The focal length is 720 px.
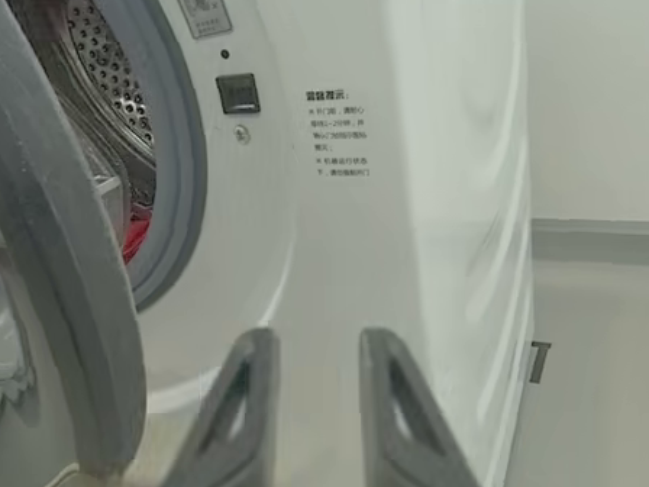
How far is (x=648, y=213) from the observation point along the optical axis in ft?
3.17

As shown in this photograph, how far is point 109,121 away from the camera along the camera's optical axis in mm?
477

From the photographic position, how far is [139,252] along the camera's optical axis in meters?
0.47

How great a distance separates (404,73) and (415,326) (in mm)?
137

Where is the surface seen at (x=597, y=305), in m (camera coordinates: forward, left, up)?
(0.970, -0.369, -0.085)

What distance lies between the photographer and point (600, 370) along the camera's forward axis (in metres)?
0.84

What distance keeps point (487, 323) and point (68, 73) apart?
13.58 inches

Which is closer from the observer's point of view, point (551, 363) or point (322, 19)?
point (322, 19)

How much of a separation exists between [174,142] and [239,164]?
0.136 ft

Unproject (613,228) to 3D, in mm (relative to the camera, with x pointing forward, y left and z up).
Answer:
(991, -393, 18)

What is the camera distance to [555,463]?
71.0cm

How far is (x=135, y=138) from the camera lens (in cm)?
47.0

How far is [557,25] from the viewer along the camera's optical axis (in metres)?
0.91

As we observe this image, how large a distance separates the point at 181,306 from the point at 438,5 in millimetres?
246

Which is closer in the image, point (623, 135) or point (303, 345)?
point (303, 345)

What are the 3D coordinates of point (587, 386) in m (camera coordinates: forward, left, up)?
(0.816, -0.304, -0.165)

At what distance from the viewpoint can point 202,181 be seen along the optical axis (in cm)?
42.9

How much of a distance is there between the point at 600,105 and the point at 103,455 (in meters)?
0.82

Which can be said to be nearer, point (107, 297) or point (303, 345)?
point (107, 297)

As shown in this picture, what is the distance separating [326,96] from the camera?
36.5 centimetres

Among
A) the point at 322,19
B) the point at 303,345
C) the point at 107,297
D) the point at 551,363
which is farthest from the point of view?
the point at 551,363

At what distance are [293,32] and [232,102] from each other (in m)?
0.06

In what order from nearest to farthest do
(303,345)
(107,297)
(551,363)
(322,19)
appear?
(107,297), (322,19), (303,345), (551,363)
